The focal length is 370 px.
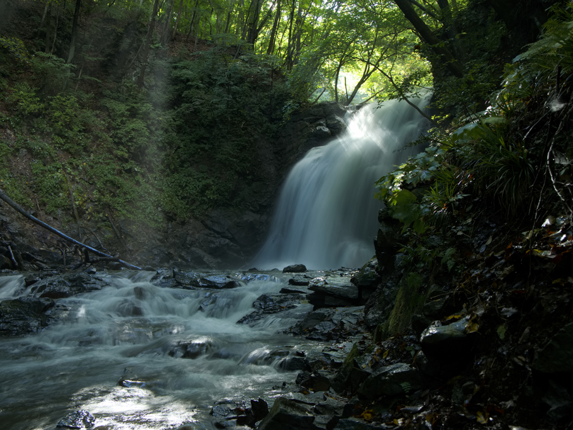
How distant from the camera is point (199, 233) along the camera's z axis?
14.3 m

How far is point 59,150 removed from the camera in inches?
495

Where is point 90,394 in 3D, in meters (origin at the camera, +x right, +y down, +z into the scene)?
(-2.06, 1.88, 3.86)

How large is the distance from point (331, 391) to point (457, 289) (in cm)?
137

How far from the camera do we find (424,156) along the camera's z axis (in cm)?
413

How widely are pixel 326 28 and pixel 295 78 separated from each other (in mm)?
2700

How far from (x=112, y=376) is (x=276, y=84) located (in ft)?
51.8

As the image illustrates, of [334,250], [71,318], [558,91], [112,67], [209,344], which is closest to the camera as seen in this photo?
[558,91]

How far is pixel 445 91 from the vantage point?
329 inches

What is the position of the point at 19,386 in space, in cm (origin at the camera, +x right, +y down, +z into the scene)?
(-306, 196, 419)

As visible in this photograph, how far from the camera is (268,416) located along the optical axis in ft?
9.14

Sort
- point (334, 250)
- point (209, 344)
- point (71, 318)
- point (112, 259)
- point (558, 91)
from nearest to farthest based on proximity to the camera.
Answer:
point (558, 91) → point (209, 344) → point (71, 318) → point (112, 259) → point (334, 250)

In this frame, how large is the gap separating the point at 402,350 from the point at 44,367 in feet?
14.9

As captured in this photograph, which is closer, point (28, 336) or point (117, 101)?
point (28, 336)

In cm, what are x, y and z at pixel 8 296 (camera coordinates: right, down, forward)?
(-569, 167, 749)

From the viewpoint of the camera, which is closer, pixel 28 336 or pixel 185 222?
pixel 28 336

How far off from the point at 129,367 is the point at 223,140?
12700 mm

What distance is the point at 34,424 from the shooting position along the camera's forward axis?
3169 millimetres

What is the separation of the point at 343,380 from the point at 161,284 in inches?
262

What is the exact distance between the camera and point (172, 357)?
16.9ft

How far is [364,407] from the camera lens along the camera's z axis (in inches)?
104

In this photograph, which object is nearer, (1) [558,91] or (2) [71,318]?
(1) [558,91]

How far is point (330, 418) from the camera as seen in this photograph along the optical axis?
2.60 m
